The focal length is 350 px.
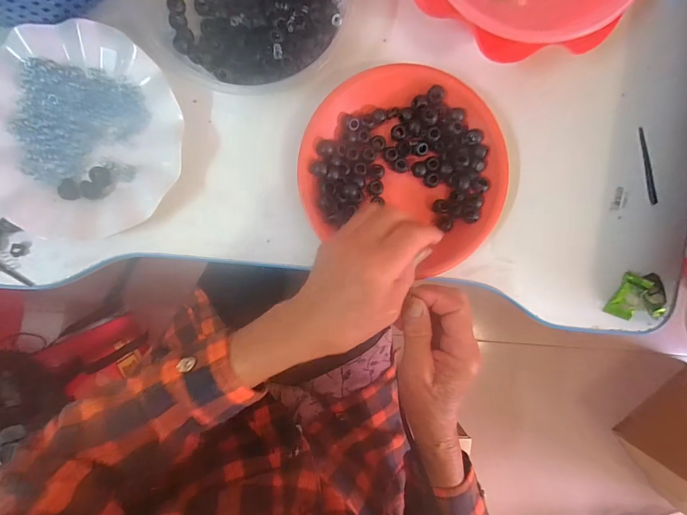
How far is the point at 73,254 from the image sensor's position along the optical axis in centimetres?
33.1

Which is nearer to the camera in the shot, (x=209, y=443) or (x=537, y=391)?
(x=209, y=443)

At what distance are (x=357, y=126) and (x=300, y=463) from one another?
0.31 m

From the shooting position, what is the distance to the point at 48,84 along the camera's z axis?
311 millimetres

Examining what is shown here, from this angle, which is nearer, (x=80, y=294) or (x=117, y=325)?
(x=117, y=325)

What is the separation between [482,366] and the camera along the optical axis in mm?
1177

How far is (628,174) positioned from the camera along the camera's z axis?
0.36m

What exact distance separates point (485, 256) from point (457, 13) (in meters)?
0.22

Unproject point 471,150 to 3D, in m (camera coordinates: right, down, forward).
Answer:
(0.123, -0.102, 0.330)

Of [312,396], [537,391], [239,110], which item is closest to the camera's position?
[239,110]

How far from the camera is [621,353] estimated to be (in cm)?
100.3

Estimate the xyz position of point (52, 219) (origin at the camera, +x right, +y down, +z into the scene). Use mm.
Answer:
(-266, -35, 316)

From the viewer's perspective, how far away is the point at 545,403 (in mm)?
1109

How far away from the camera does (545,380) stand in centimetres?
108.4

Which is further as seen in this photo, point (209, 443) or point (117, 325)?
point (117, 325)

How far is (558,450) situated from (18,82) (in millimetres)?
1522

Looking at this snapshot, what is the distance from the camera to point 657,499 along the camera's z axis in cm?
107.5

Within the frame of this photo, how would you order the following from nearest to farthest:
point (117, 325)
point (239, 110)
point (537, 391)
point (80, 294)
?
1. point (239, 110)
2. point (117, 325)
3. point (80, 294)
4. point (537, 391)

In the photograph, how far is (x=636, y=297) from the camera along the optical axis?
360mm

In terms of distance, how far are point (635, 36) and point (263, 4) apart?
373mm

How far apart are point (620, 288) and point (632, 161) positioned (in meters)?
0.14

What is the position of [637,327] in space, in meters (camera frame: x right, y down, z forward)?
(0.318, 0.076, 0.373)

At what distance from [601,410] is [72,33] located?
4.656 feet
